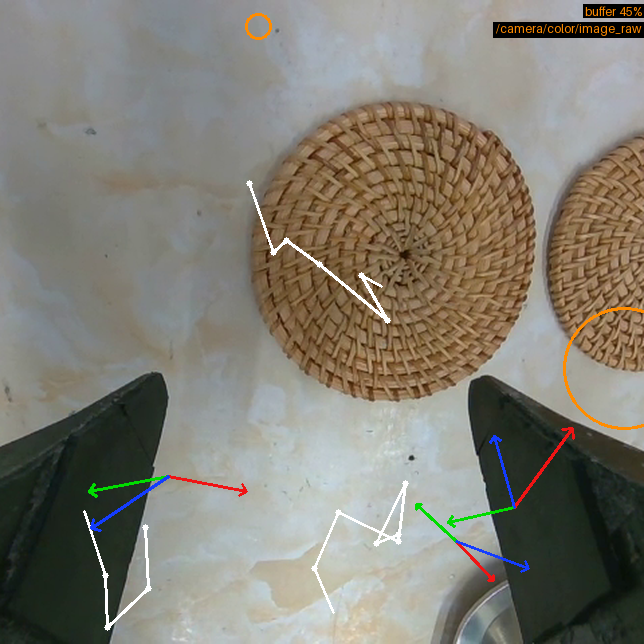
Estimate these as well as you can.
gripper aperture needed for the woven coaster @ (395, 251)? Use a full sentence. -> The span of the woven coaster @ (395, 251) from edge to edge is 10.5 centimetres.
